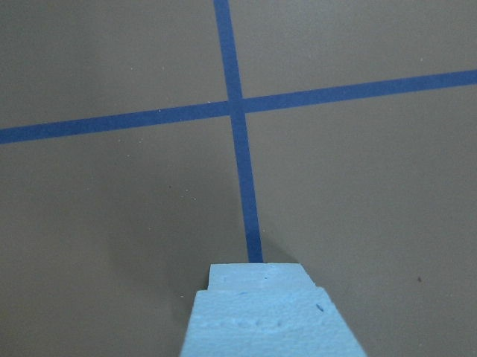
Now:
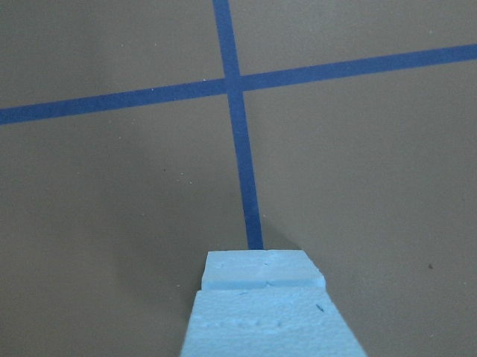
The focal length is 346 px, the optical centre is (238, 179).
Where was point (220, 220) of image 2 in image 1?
[222, 234]
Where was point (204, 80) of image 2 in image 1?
[209, 102]
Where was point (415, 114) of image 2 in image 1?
[406, 137]
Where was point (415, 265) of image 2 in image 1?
[405, 279]
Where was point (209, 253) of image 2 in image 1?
[212, 266]
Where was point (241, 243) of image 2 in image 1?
[241, 257]
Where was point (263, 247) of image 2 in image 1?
[263, 260]
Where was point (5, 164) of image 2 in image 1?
[18, 179]
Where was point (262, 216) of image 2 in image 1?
[262, 230]
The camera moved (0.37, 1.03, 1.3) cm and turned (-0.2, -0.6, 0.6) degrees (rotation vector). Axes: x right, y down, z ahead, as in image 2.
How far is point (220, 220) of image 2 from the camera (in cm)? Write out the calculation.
Match in image 1: (222, 234)
Lens distortion: small
With the camera's turn undone = (222, 234) rotated by (0.2, 0.6, -0.6) degrees = (226, 233)
Parallax in y = 233 - 220 = 13 px
Pixels from centre = 233 - 179 = 54 px
Depth = (focal length * move down - pixels from centre * move ahead) / parallax = (346 * 1.03 - 54 * 1.3) / 13 = (356.38 - 70.2) / 13 = 286.18 / 13 = 22.0 cm
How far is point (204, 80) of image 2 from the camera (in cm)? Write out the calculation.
Match in image 1: (209, 102)
Lens distortion: small
With the camera's turn undone = (209, 102) rotated by (0.2, 0.6, -0.6) degrees = (212, 101)
Parallax in y = 101 - 80 = 21 px
Pixels from centre = 101 - 179 = -78 px
Depth = (focal length * move down - pixels from centre * move ahead) / parallax = (346 * 1.03 - (-78) * 1.3) / 21 = (356.38 - (-101.4)) / 21 = 457.78 / 21 = 21.8 cm
